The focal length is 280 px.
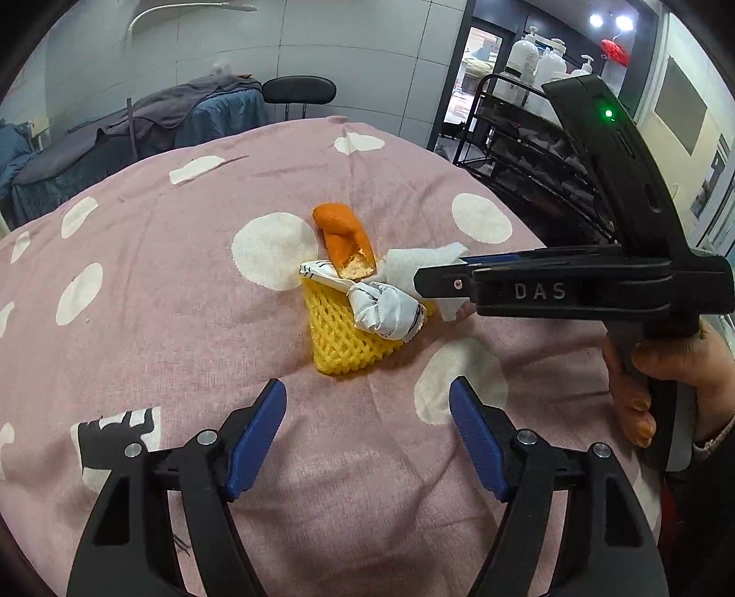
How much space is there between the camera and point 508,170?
24.85 inches

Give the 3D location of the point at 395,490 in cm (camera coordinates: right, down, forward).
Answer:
(1.1, 7.4, 9.7)

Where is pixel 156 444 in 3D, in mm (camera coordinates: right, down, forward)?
(-92, 59, 85)

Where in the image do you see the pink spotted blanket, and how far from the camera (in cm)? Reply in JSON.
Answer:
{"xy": [161, 294], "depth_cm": 15.5}

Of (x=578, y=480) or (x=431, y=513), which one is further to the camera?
(x=431, y=513)

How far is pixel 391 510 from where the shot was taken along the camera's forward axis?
91 millimetres

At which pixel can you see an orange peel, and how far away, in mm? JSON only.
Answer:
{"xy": [342, 236], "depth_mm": 204}

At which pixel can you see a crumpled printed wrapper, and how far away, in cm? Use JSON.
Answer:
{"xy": [386, 310], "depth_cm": 16.6}

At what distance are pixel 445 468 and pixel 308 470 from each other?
0.062 metres

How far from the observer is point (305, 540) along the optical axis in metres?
0.082

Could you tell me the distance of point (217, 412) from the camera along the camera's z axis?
11.3 cm

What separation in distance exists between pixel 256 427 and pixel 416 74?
1.312m

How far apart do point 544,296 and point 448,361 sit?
92 millimetres

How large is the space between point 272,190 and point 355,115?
1110 millimetres

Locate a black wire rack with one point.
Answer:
[528, 152]

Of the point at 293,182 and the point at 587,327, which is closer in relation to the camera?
the point at 587,327

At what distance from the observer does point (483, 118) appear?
0.560 meters

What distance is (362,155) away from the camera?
278mm

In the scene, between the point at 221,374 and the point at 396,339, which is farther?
the point at 396,339

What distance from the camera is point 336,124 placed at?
33.4cm

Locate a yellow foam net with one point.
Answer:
(342, 337)

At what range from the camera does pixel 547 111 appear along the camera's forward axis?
0.462 m

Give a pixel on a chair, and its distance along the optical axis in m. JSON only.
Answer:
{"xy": [299, 92], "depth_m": 0.877}
